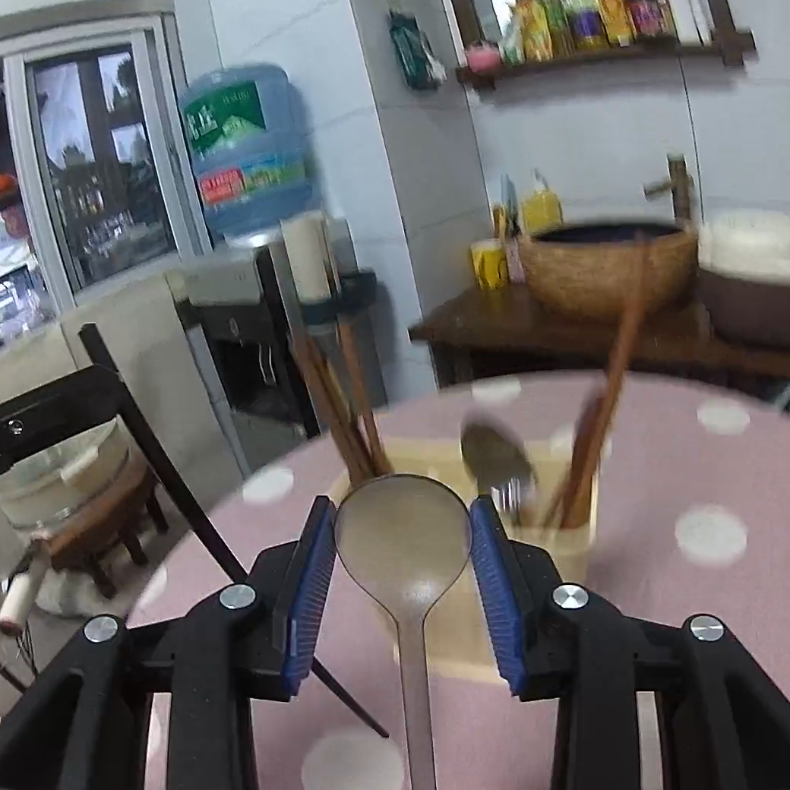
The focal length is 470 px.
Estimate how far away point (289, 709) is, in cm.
28.0
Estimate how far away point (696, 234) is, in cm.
72.4
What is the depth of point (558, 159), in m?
1.050
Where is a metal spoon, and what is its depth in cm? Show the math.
Position in the image: (492, 453)
Endpoints: (475, 480), (527, 455)
Apparent size = √((527 − 475)² + (480 − 455)²) = 58 px
Actual size ≈ 3.3 cm
Distance from the camera = focal length × actual size / apparent size = 470 × 3.3 / 58 = 26.7 cm
